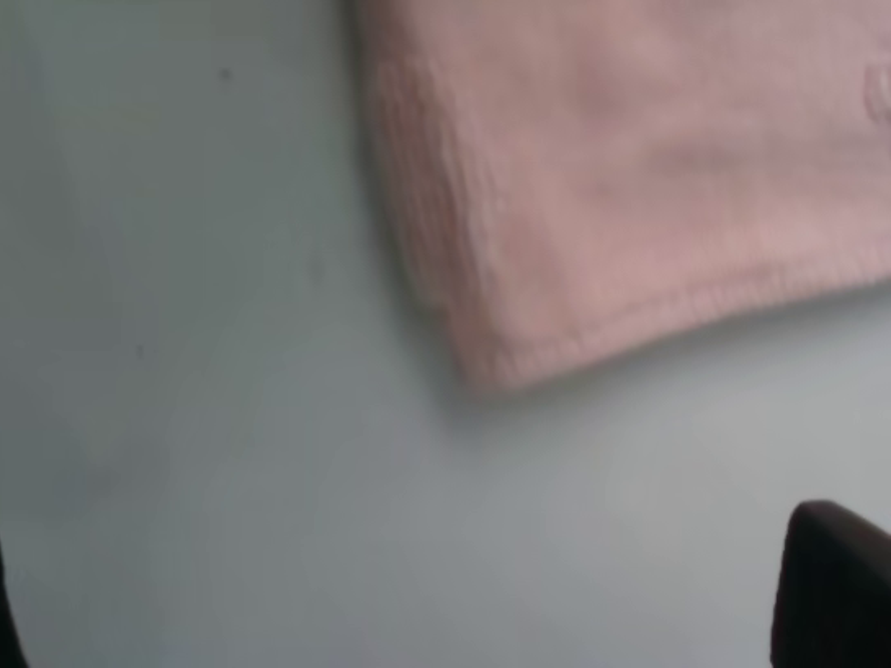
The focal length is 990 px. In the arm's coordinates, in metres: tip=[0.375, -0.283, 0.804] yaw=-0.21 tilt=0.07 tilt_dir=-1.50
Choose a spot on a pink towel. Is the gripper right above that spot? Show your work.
Pink towel: at (631, 79)
Going straight down, the gripper lands at: (371, 312)
Error right in the picture ≈ 0.040 m
Error up in the picture ≈ 0.040 m
Picture right, in the arm's axes = (cos(yaw), sin(yaw)) = (cos(-0.21), sin(-0.21)) = (0.978, -0.208)
Picture up, in the arm's axes = (-sin(yaw), cos(yaw)) = (0.208, 0.978)
Move = error right · picture right + error up · picture up = 0.040 · (0.978, -0.208) + 0.040 · (0.208, 0.978) = (0.047, 0.031) m
Goal = tip + move = (0.375, -0.283) + (0.047, 0.031) = (0.422, -0.252) m
Length of the move = √(0.047² + 0.031²) = 0.056 m
Lined up (within 0.02 m)? 0.056 ≥ 0.02, so no
